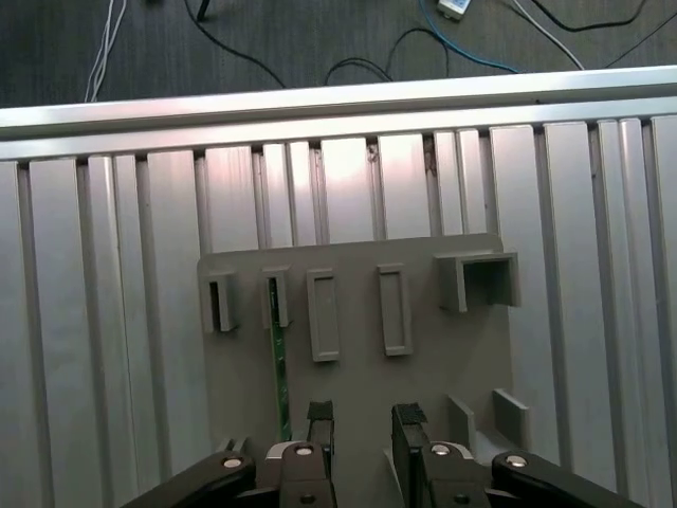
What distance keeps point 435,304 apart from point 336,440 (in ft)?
0.370

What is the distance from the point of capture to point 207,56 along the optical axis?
3.655 ft

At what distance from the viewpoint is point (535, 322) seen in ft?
0.960

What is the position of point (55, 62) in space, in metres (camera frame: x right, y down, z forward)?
(-0.755, -0.530, 1.113)

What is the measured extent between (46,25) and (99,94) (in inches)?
9.46

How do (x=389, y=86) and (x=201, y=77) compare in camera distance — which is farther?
(x=201, y=77)

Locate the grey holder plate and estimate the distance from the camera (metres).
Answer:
(465, 370), 0.283 metres

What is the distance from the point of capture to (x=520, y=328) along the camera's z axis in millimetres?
292

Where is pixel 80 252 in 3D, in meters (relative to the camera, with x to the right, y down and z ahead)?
(-0.174, -0.005, 0.283)

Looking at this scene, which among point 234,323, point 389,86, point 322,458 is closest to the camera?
point 322,458

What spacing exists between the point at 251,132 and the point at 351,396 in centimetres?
19.2

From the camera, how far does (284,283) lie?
0.259m

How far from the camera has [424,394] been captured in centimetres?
28.2

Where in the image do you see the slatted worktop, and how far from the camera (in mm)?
(107, 319), 283 mm

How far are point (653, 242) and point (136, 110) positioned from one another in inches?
14.82

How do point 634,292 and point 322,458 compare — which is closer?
point 322,458

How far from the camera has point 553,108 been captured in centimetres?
29.5

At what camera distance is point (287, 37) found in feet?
3.675

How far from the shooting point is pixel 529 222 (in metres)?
0.294
